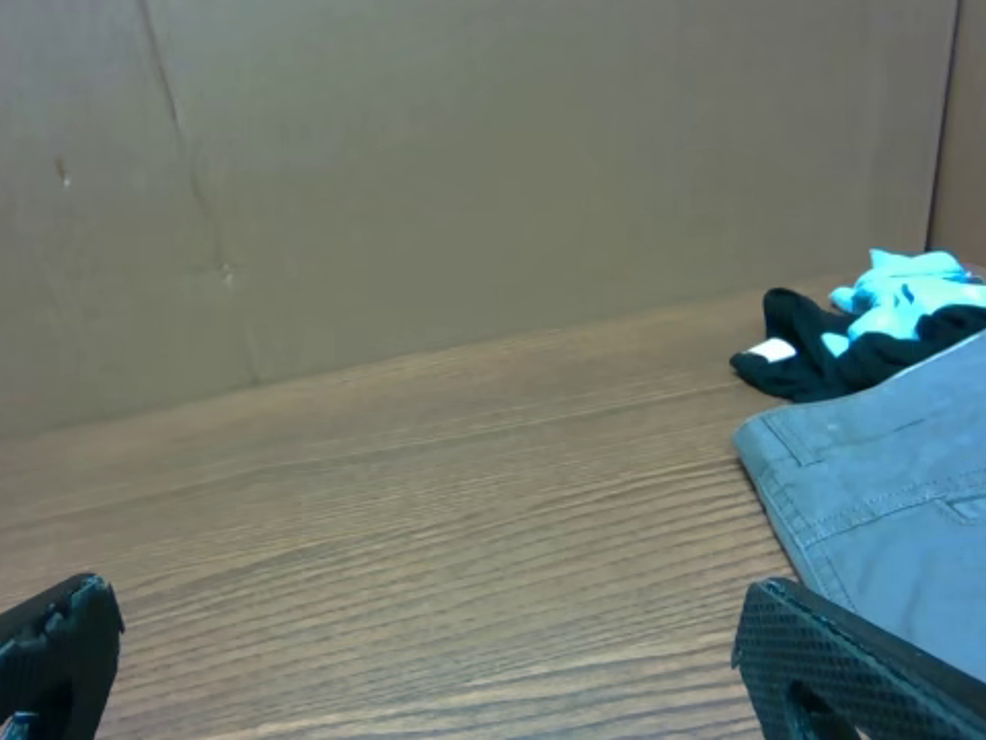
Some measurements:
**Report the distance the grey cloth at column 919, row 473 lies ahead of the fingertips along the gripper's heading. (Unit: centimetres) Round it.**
about 20 centimetres

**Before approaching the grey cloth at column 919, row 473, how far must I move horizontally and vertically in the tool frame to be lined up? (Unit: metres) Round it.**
0.24 metres right, then 0.11 metres down

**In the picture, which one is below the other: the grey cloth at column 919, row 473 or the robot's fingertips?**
the robot's fingertips

